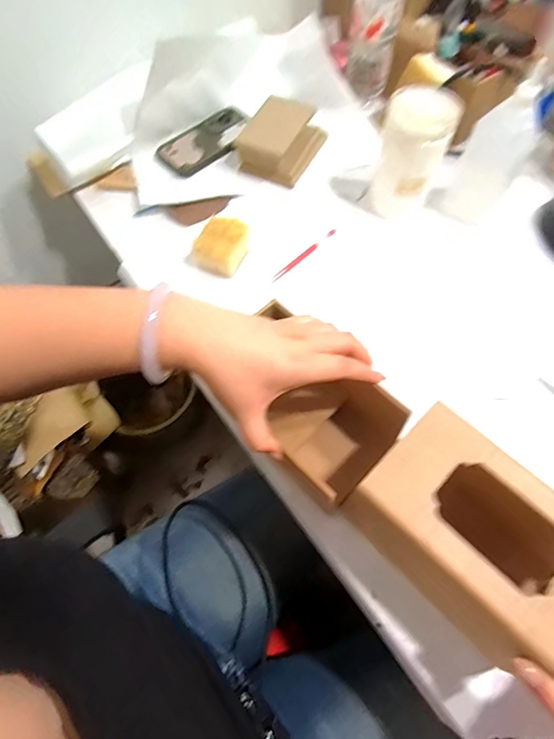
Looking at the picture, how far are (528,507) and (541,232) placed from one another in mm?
436

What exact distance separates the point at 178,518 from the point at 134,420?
543mm

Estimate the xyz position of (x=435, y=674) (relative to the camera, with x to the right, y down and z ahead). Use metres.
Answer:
(0.141, 0.272, 0.370)

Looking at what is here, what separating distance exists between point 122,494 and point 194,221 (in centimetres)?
79.9

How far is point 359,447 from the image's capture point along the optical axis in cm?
43.6

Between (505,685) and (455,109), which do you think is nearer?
(505,685)

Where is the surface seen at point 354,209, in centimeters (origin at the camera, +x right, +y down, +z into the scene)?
(11.6, -23.8, 61.9)

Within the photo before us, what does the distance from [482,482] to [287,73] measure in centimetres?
72.6

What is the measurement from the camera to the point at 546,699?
0.891 ft

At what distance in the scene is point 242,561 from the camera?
1.842ft

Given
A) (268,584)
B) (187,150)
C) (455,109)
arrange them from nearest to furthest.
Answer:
(455,109) < (268,584) < (187,150)

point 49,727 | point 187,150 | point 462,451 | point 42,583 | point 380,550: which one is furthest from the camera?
point 187,150

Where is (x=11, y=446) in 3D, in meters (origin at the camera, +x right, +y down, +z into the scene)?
(-0.493, 0.142, 0.769)

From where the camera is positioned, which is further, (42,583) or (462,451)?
(462,451)

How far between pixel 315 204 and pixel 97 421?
592 millimetres

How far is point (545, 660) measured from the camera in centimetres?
27.3

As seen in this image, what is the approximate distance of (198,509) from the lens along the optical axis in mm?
600

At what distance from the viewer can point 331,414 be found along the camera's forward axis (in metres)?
0.44

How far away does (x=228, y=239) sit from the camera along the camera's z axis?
543 mm

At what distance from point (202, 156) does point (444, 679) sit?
725mm

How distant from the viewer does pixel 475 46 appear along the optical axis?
618mm

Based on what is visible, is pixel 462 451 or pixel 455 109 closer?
pixel 462 451

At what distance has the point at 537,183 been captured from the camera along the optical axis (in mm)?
638
